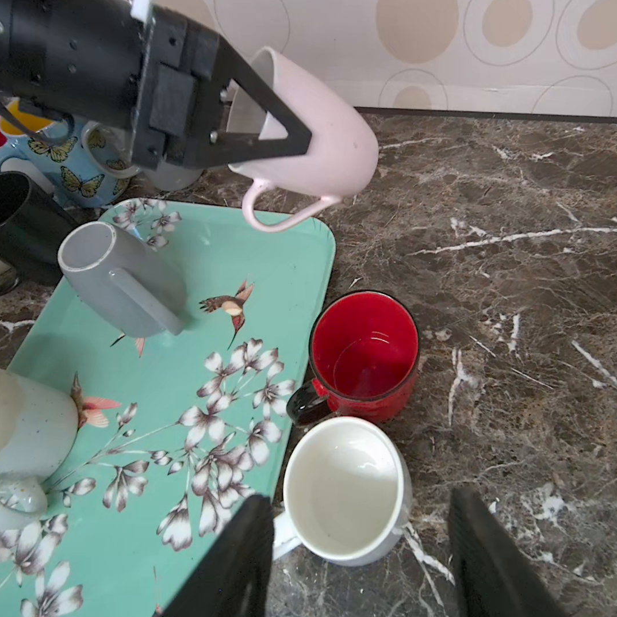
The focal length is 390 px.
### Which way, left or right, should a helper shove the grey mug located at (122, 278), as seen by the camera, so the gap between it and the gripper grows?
Left

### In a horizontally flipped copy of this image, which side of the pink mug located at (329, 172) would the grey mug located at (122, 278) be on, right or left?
Right

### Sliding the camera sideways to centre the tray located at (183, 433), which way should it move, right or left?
Left

